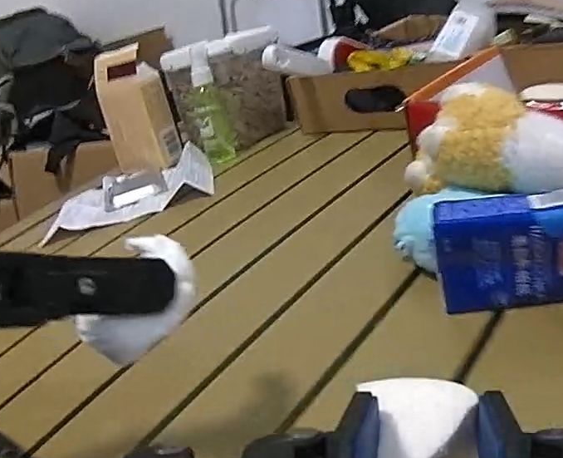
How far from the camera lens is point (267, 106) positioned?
2.417ft

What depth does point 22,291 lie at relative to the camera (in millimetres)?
138

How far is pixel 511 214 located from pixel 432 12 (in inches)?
30.24

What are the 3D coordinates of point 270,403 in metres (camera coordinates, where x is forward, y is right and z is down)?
(0.274, -0.007, 0.078)

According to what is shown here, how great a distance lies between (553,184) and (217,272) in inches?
8.84

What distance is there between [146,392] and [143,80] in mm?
449

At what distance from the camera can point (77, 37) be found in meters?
1.628

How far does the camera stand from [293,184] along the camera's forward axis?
1.804 ft

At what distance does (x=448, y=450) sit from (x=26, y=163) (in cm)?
109.9

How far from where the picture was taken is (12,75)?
1.509 metres

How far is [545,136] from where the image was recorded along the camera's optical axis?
0.320 meters

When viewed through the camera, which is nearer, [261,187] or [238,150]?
[261,187]

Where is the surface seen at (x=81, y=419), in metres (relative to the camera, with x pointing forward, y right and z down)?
(0.301, -0.108, 0.095)

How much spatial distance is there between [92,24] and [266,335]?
1.667m

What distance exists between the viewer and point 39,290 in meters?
0.141

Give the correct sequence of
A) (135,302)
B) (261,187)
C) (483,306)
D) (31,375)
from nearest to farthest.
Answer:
(135,302)
(483,306)
(31,375)
(261,187)

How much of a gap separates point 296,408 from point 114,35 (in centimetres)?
166.0

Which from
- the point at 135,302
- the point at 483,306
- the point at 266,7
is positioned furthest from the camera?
the point at 266,7

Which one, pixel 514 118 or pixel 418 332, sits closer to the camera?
pixel 418 332

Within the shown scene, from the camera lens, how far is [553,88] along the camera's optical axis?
1.750ft

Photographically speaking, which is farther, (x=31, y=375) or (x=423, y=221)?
(x=31, y=375)

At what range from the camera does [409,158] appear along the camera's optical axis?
543 millimetres

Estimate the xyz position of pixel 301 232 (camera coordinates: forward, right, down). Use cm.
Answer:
(44.7, 1.5, 0.2)
